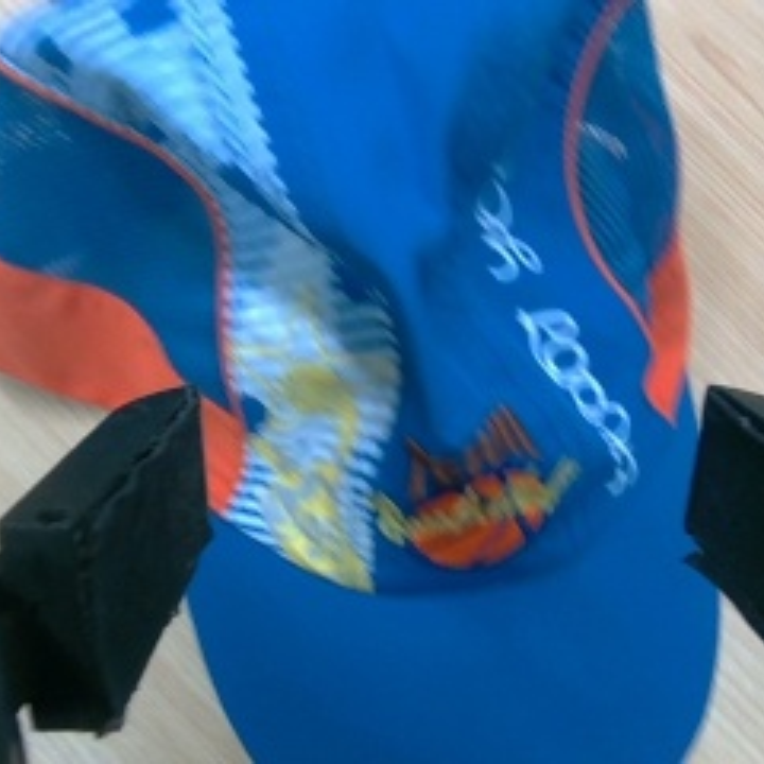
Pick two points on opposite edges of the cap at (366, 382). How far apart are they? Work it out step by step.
Real size ≈ 17.7 cm
Edge pixels: (36, 382), (682, 382)
Size in pixels = 682 − 36 = 646 px
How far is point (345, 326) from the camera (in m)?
0.137
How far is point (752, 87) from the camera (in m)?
0.246
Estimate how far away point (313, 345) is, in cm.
14.2
